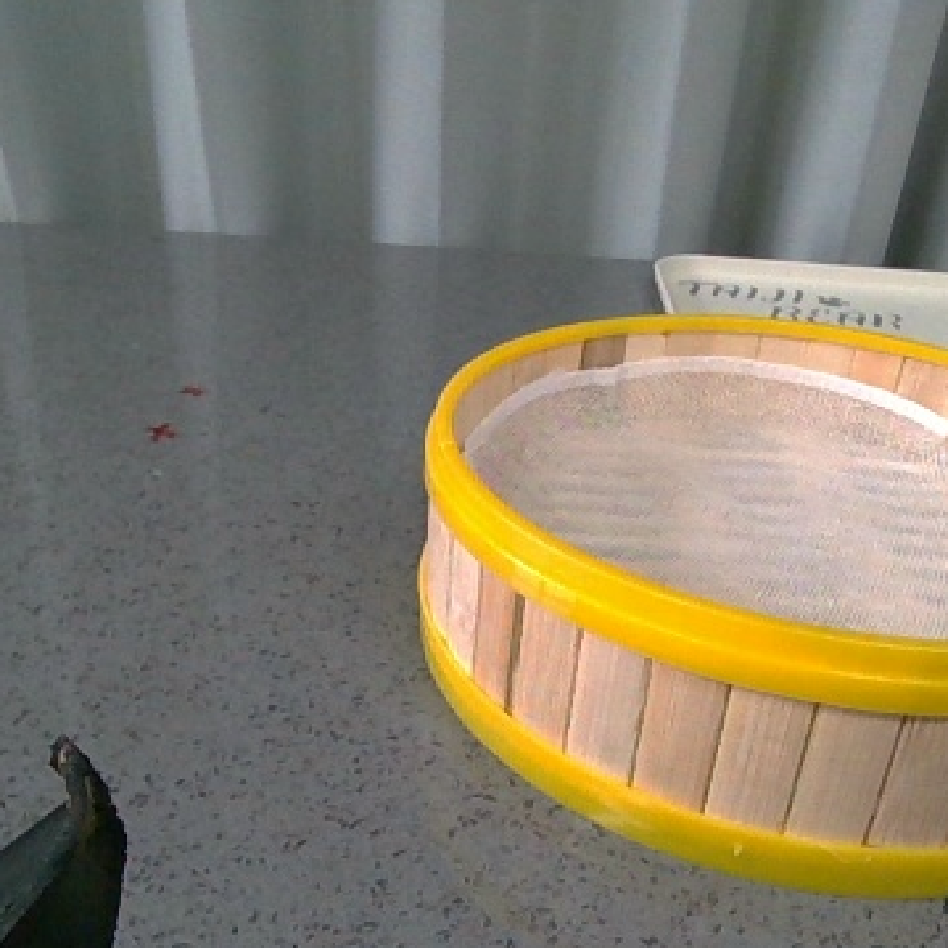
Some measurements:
Operator: What's the distance to the basket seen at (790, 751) from the camera position? Round it.
Robot: About 22 centimetres
Operator: Lateral offset direction of the basket relative to the TCP: left or right?
Robot: Right
